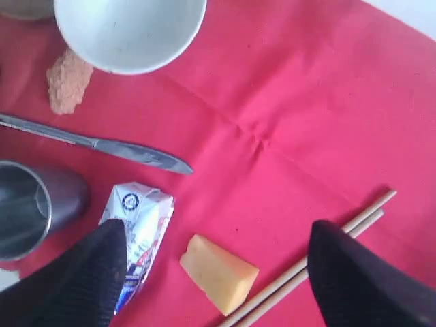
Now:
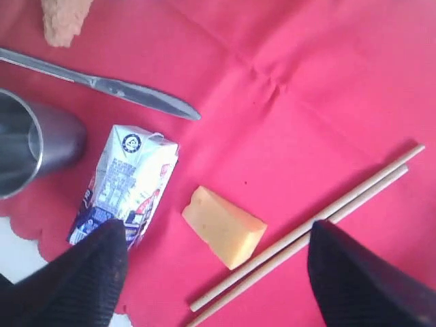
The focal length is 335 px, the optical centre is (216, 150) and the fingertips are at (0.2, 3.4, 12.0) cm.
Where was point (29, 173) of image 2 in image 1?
[41, 230]
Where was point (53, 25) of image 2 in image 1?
[58, 97]
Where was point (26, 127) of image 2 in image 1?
[33, 190]
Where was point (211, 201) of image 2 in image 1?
[206, 249]
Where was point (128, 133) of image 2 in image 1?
[127, 193]
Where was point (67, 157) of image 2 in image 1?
[72, 215]
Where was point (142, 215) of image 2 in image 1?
[142, 266]
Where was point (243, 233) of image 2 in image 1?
[236, 279]
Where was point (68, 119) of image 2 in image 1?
[72, 179]
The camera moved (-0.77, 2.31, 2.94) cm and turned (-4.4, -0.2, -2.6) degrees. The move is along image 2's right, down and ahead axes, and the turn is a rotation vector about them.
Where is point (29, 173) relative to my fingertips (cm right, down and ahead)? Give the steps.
Match in image 1: (41, 230)
Lens distortion: small
With the camera's turn undone = (41, 230) rotated by (4.4, 0.2, 2.6) degrees = (42, 195)
Shift in y = 195 − 173 = 22 px
Pixels from centre = 195 − 150 = 45 px
Depth = (focal length × move down − pixels from centre × move ahead) ÷ shift = (335 × 2.31 − 45 × 2.94) ÷ 22 = (773.85 − 132.3) ÷ 22 = 641.55 ÷ 22 = 29.2 cm
Right of the camera ≈ -16.1 cm
Down from the camera ≈ 2.0 cm
From the fingertips = (right, down, depth) − fingertips = (-16.1, 2.0, 29.2) − (0.2, 3.4, 12.0) = (-16.3, -1.4, 17.2) cm
Between the fingers? no
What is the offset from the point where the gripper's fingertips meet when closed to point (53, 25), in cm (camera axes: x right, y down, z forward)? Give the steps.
Match in image 1: (58, 97)
Lens distortion: small
With the camera's turn undone = (58, 97) rotated by (4.4, 0.2, 2.6) degrees = (60, 63)
Shift in y = 63 − 25 = 38 px
Pixels from centre = 63 − 150 = -87 px
Depth = (focal length × move down − pixels from centre × move ahead) ÷ shift = (335 × 2.31 − (-87) × 2.94) ÷ 38 = (773.85 − (-255.78)) ÷ 38 = 1029.63 ÷ 38 = 27.1 cm
Right of the camera ≈ -13.0 cm
Down from the camera ≈ -10.0 cm
From the fingertips = (right, down, depth) − fingertips = (-13.0, -10.0, 27.1) − (0.2, 3.4, 12.0) = (-13.2, -13.4, 15.1) cm
Between the fingers? no
